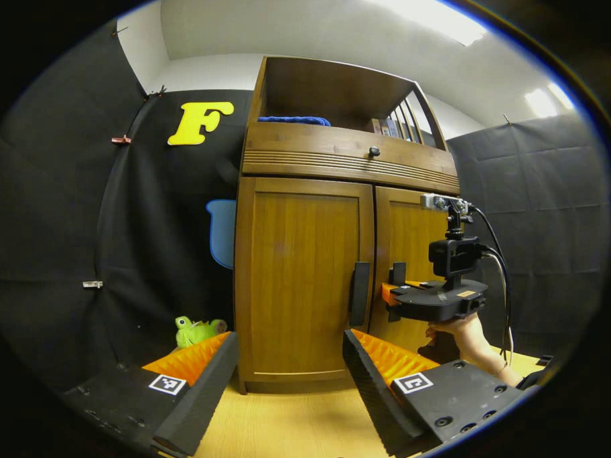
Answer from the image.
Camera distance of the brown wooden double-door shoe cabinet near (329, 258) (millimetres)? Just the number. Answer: 418
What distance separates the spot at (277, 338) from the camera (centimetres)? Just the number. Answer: 38.9
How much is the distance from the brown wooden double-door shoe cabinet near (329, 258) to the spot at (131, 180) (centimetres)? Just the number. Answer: 90.3
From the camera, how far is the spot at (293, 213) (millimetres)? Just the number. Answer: 414
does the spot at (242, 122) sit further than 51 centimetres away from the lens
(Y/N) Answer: Y
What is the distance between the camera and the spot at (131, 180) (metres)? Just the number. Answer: 0.689
